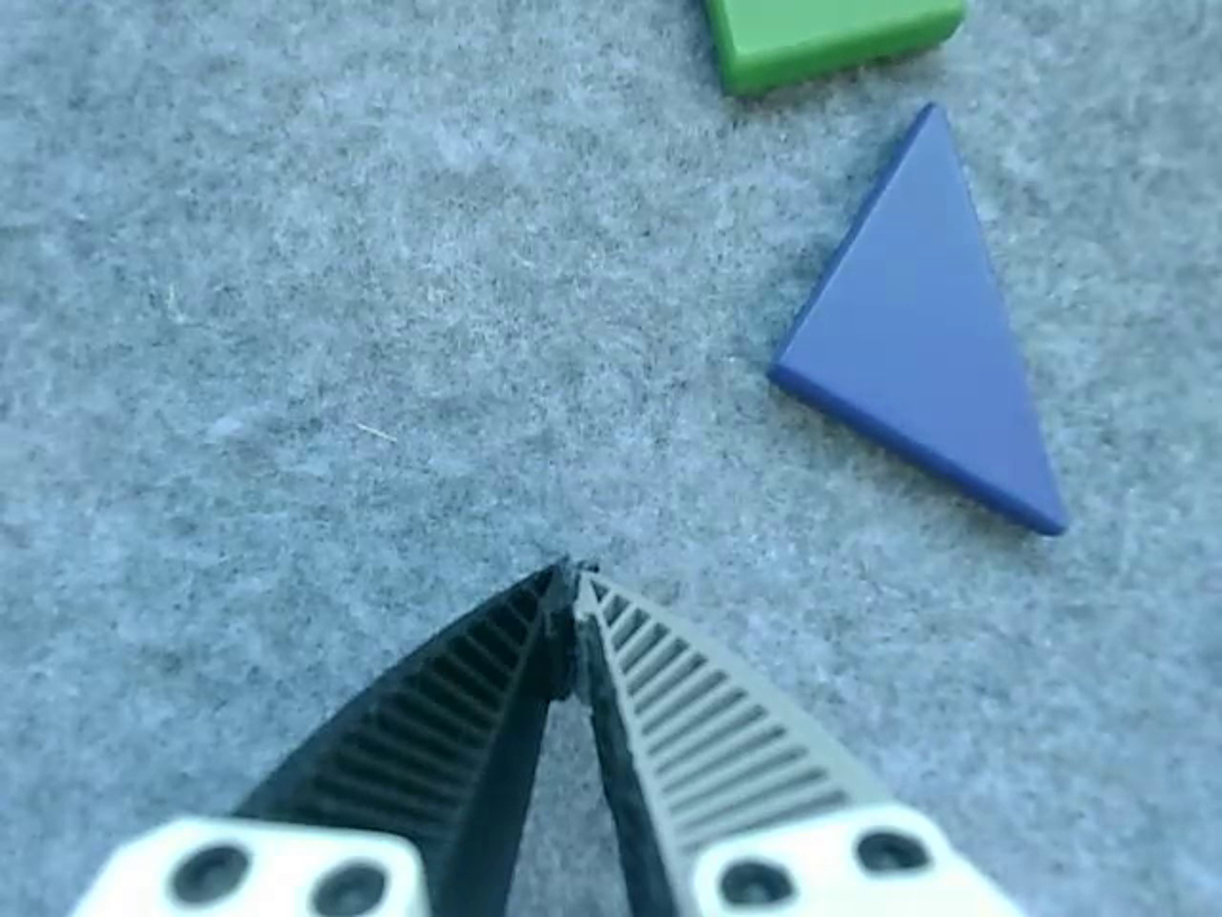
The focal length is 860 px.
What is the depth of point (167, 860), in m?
0.07
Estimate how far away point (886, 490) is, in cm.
12.9
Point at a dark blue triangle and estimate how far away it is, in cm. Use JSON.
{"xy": [930, 342], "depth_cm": 12.1}
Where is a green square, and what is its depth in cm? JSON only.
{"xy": [829, 35], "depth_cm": 12.5}
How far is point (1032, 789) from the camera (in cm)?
12.5
